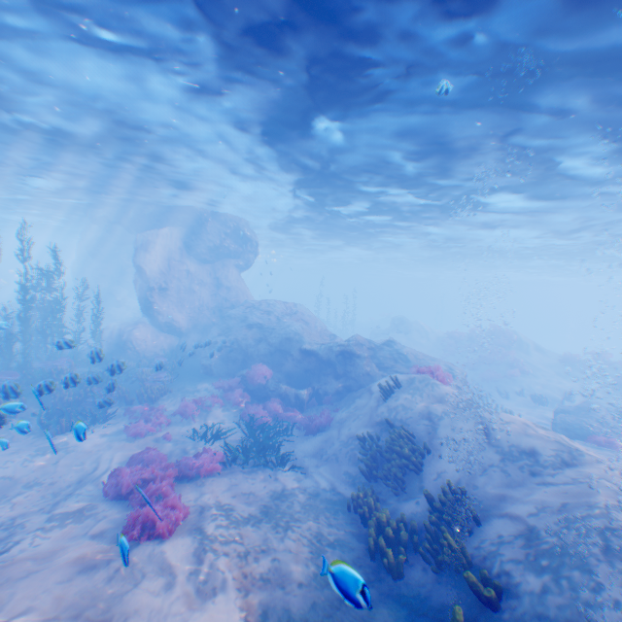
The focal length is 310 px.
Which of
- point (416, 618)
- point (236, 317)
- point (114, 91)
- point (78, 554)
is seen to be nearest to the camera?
point (416, 618)

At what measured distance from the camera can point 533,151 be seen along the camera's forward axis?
12.4 meters

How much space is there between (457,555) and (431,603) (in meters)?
0.88

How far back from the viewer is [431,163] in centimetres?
1427

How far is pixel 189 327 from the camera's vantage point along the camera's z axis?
2355 cm

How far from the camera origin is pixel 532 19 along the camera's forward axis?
683 cm

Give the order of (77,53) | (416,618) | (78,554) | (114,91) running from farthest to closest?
1. (114,91)
2. (77,53)
3. (78,554)
4. (416,618)

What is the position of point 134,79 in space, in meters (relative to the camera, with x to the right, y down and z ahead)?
(-5.63, -7.39, 9.92)

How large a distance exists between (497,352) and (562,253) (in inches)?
565

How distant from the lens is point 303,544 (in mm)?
6949

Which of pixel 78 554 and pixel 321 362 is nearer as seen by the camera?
pixel 78 554

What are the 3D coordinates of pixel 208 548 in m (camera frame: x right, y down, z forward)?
(-2.10, 4.86, 6.36)

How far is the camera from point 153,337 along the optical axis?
2170cm

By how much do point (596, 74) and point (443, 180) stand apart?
7905 mm

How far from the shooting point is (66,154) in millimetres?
16547

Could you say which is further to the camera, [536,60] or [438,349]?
[438,349]

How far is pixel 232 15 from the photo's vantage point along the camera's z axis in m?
7.30

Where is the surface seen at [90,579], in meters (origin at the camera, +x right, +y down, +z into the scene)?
(-3.61, 4.41, 5.11)

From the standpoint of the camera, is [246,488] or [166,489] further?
[246,488]

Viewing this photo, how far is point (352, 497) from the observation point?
888cm

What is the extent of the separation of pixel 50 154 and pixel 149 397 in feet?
46.3

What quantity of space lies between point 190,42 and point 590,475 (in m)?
14.0

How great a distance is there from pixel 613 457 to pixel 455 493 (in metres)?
8.57
